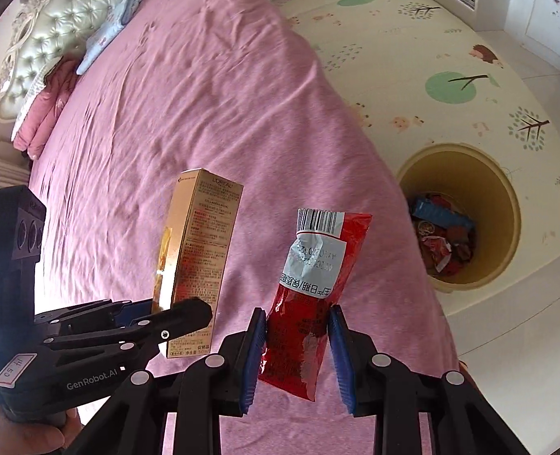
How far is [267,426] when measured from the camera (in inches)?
6.99

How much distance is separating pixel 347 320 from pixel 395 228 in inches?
3.35

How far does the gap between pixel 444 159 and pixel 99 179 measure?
71.0 cm

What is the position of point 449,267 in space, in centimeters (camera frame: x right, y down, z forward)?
(43.1, 9.2, 52.7)

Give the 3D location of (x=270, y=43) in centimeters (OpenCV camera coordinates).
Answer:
(-1.8, -26.7, 29.0)

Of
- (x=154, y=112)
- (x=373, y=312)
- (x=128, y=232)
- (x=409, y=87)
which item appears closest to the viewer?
(x=373, y=312)

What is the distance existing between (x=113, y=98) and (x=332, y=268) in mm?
680

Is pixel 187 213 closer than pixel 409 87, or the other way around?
pixel 187 213

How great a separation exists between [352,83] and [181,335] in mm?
933

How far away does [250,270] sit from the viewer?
0.22 m

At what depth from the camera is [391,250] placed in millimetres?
185

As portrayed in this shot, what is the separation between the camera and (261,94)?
0.881ft

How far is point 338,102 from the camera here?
9.44 inches

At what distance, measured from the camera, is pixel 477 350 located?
0.50 metres

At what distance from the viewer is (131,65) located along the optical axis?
0.48m

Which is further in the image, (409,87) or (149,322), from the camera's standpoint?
(409,87)

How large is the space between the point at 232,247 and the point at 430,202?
553mm

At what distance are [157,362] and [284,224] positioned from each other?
23.3 centimetres

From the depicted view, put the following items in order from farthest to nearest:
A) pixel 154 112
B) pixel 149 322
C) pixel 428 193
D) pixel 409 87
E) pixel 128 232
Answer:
1. pixel 409 87
2. pixel 428 193
3. pixel 154 112
4. pixel 128 232
5. pixel 149 322

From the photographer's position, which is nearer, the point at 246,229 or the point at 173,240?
the point at 173,240

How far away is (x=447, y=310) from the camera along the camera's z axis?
564 millimetres

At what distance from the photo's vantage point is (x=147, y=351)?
0.09m

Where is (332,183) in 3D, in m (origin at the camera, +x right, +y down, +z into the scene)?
(0.044, -0.039, 0.211)
